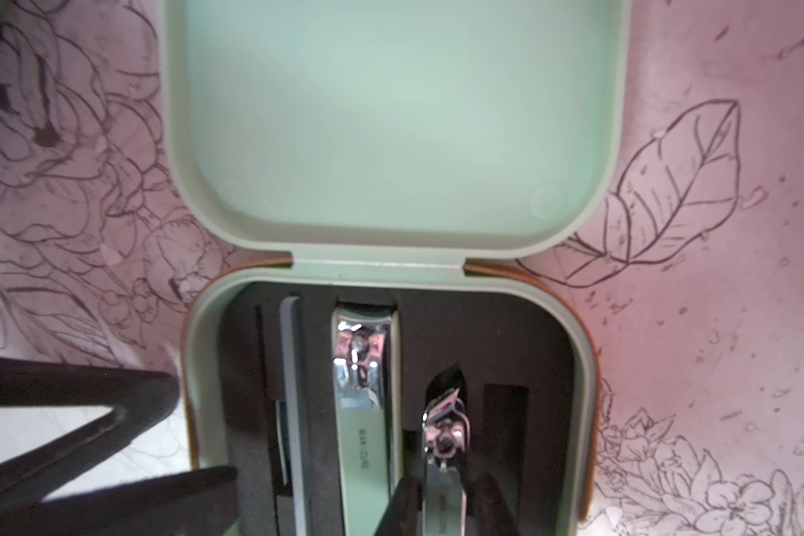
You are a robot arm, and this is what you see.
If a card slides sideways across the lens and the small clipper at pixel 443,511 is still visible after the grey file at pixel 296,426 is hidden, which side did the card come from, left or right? left
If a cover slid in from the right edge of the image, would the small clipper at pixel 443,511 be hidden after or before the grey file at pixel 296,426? before
